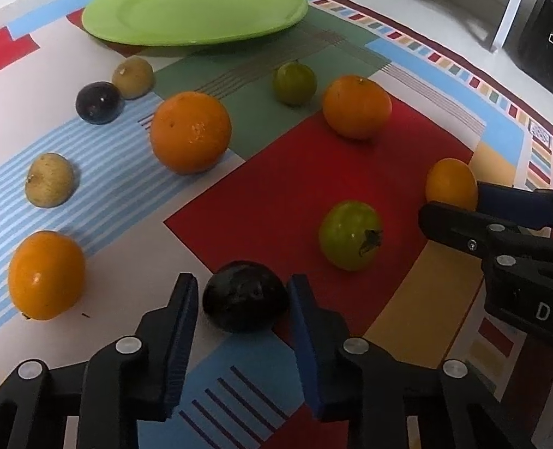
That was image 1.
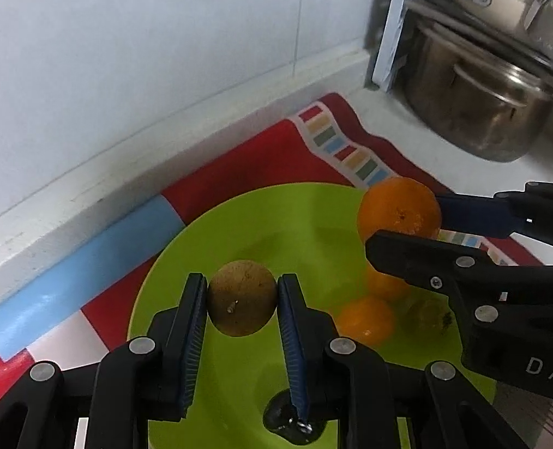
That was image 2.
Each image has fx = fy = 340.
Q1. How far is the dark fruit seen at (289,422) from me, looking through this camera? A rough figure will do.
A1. It's about 5 inches away.

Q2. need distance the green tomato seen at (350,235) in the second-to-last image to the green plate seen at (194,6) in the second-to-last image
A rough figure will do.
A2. approx 11 inches

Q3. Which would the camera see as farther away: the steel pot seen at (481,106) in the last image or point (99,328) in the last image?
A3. The steel pot seen at (481,106) in the last image, by depth.

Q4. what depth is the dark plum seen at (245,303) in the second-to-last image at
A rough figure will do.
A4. 4 inches, roughly.

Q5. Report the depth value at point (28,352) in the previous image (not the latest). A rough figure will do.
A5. The depth is 4 inches.

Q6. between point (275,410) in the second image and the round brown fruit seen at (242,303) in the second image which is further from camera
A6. That would be point (275,410) in the second image.

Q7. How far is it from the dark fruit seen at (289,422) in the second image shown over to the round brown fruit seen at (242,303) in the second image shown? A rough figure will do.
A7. It comes to 3 inches.

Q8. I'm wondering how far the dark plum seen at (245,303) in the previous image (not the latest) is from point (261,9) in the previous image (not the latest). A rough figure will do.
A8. roughly 11 inches

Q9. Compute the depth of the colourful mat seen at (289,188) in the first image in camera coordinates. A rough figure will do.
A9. Looks like 7 inches.

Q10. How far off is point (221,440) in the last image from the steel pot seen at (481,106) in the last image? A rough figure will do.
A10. Close to 14 inches.

